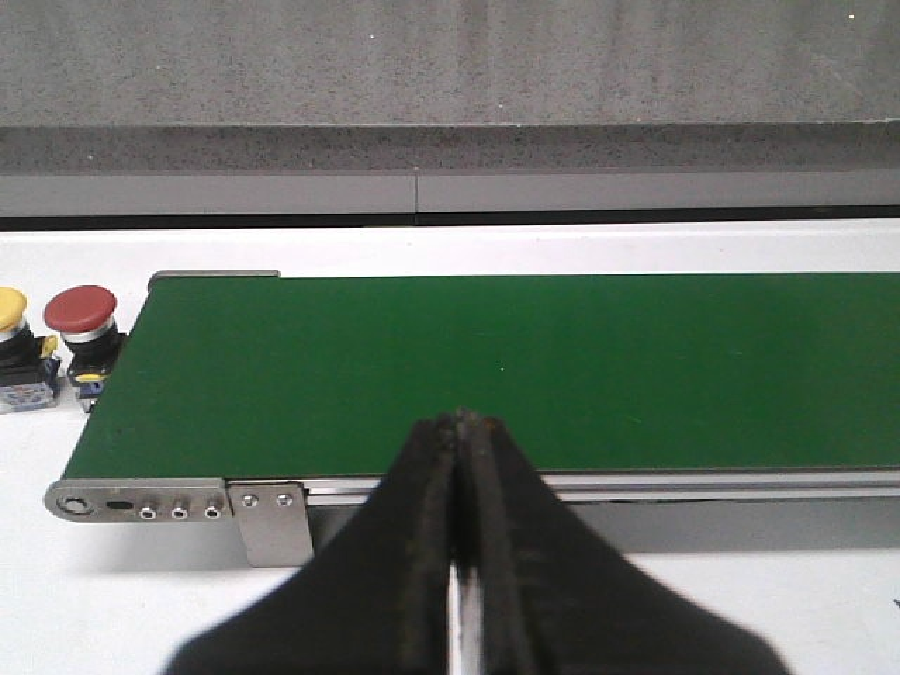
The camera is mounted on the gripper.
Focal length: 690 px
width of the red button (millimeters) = 37
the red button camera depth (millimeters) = 396
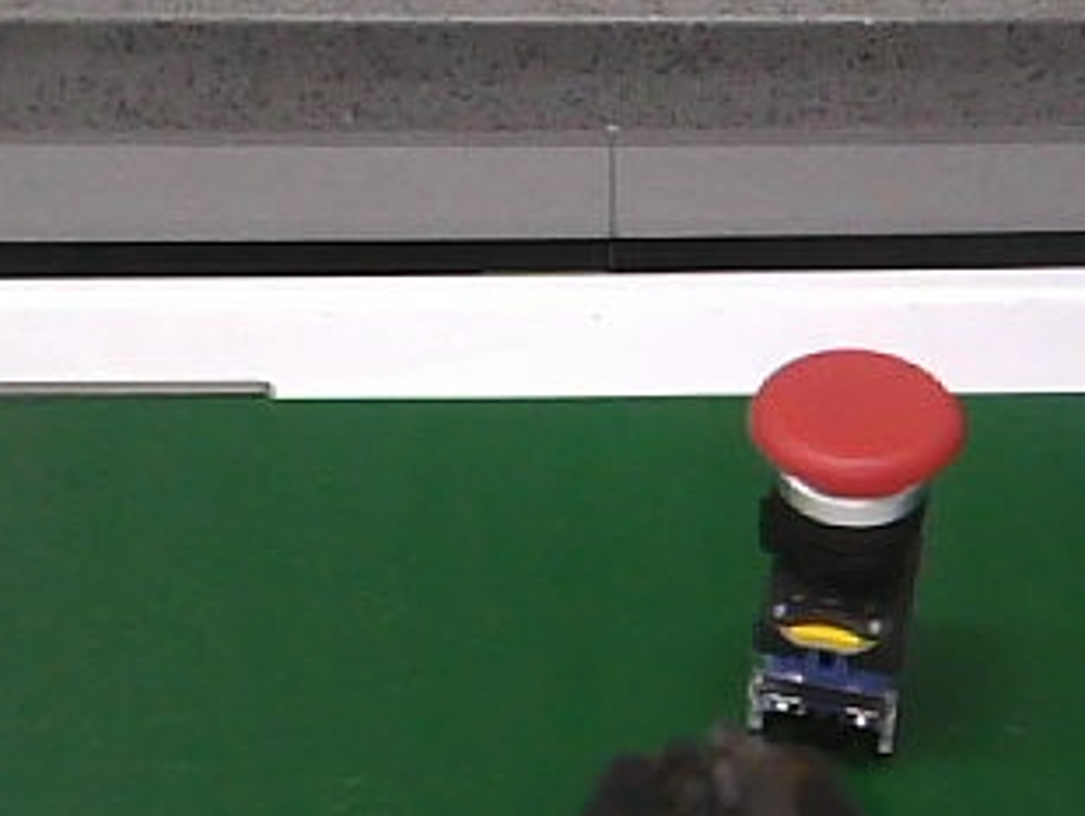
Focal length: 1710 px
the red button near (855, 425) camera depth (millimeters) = 315
